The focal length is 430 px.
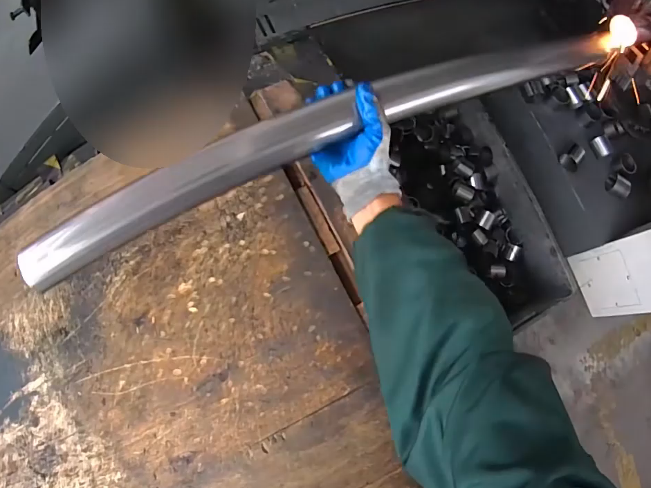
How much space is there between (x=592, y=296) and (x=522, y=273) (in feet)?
0.825

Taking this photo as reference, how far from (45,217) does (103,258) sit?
12.8 cm

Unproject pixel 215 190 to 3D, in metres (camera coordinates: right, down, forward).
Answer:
(-0.120, -0.059, 0.451)

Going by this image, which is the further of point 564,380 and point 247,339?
point 564,380

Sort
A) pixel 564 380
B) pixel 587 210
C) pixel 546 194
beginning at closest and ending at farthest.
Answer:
1. pixel 587 210
2. pixel 546 194
3. pixel 564 380

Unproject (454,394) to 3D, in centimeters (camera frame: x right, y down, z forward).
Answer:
(9.6, 11.3, 29.6)

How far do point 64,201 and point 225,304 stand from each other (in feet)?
0.968

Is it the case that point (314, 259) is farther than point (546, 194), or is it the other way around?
point (546, 194)

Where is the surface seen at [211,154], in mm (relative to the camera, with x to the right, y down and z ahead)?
(-124, -98, 444)

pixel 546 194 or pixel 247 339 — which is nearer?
pixel 247 339

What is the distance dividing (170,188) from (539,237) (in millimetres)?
1078

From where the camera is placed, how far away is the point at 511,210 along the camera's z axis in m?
1.239

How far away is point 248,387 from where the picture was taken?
53.8 centimetres

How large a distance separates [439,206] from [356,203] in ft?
2.826

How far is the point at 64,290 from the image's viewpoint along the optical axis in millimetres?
532

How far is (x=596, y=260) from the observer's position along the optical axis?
39.21 inches

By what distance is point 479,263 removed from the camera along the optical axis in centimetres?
125.6

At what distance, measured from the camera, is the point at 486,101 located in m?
1.161

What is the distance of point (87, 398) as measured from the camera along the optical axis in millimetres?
515

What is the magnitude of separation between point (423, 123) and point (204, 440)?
1.141m

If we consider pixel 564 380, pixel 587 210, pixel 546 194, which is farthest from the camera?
pixel 564 380

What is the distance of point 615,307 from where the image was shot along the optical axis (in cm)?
96.8

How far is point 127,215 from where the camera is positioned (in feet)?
1.379
